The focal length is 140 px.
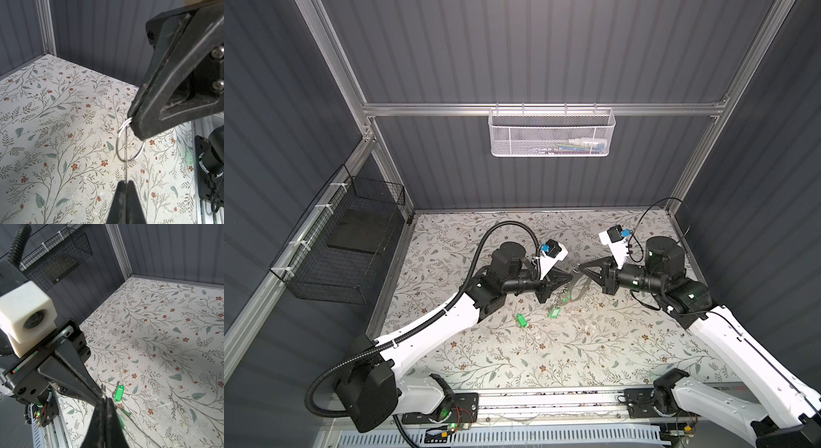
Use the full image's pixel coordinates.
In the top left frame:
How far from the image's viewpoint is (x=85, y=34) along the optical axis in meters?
0.642

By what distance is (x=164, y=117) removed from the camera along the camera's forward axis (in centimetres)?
8.3

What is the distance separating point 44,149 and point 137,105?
0.379 meters

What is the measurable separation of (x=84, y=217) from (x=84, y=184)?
0.196 feet

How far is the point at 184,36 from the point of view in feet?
0.261

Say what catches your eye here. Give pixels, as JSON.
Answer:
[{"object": "silver split ring", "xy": [129, 143]}]

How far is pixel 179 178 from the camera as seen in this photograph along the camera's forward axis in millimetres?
382

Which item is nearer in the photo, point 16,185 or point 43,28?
point 16,185

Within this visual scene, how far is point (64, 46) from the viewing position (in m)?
0.726

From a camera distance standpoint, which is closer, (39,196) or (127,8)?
(39,196)

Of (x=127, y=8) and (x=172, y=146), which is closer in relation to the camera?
(x=172, y=146)

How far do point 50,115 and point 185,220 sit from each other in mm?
449

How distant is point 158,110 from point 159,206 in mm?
340

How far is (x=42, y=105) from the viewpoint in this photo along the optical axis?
49.4 centimetres

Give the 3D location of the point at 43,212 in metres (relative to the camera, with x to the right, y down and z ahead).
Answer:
(-0.135, 0.188, 0.307)

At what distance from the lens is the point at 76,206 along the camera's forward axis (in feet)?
1.044

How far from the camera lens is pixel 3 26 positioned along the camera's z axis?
0.535 metres

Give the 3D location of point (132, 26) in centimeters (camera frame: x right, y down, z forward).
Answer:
(8.1, -31.1, 54.4)
